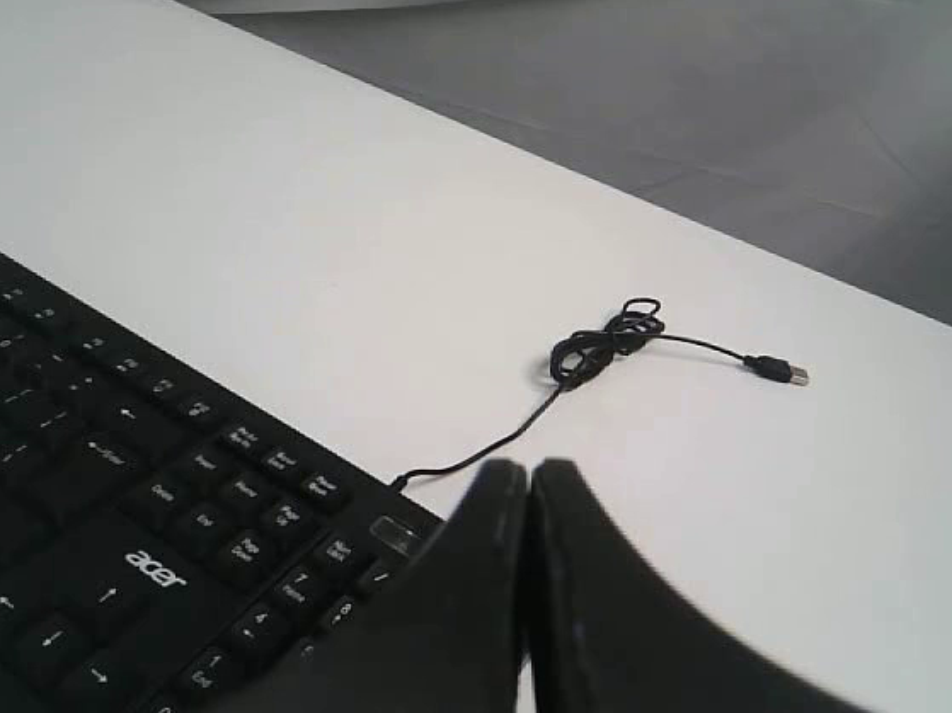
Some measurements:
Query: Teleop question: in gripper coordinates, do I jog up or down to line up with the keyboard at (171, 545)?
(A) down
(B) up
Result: (A) down
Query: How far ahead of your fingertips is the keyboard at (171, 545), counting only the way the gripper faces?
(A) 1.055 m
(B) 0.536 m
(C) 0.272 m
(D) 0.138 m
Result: (D) 0.138 m
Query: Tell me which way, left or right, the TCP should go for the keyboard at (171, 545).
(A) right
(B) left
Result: (B) left
